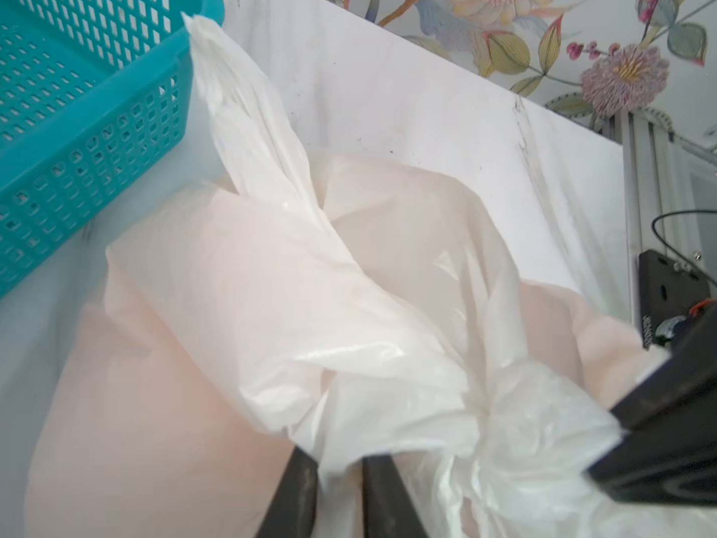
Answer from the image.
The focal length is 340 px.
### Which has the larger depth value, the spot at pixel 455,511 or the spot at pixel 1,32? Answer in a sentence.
I'd go with the spot at pixel 1,32.

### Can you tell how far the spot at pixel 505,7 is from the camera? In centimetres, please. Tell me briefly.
Somewhere near 40.9 centimetres.

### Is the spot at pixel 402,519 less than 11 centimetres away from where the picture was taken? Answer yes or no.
Yes.

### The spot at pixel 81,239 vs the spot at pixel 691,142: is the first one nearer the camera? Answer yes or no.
Yes.

